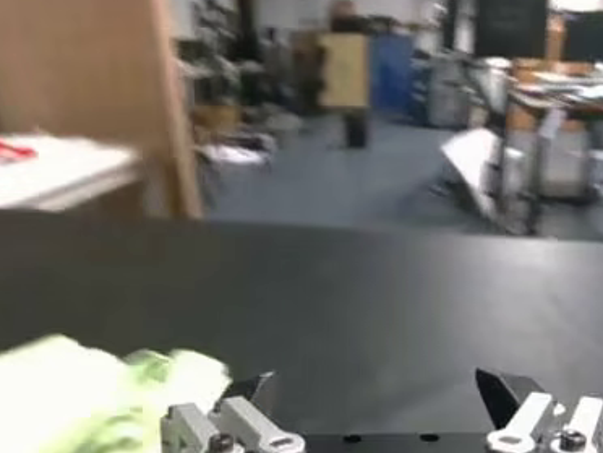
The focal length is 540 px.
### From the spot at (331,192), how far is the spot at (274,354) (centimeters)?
346.6 cm

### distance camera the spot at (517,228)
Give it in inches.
95.1 in

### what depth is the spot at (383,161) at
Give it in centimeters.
464.9 cm

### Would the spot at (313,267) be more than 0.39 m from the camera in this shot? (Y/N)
Y

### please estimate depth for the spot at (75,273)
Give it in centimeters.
54.5 cm

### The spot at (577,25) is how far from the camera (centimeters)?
342.2 cm

